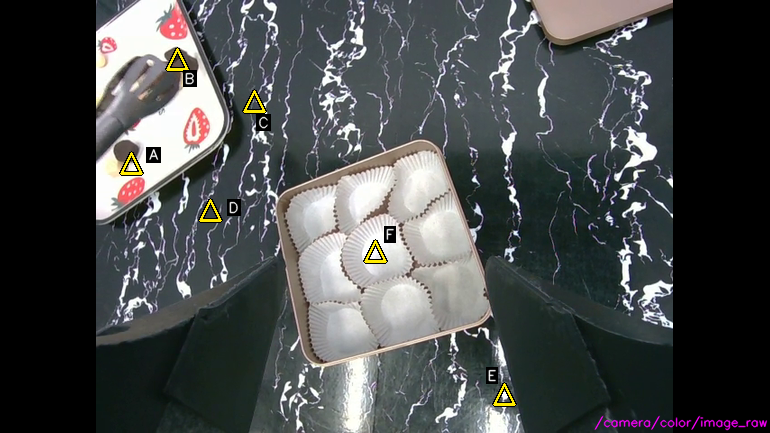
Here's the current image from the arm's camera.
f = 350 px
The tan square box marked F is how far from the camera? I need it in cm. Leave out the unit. 36.6
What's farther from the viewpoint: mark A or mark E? mark A
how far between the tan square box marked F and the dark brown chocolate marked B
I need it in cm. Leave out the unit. 44.4
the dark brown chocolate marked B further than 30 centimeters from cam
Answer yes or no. yes
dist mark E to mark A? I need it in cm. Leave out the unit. 58.6
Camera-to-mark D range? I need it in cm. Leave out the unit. 46.9
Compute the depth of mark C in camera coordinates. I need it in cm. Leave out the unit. 49.1
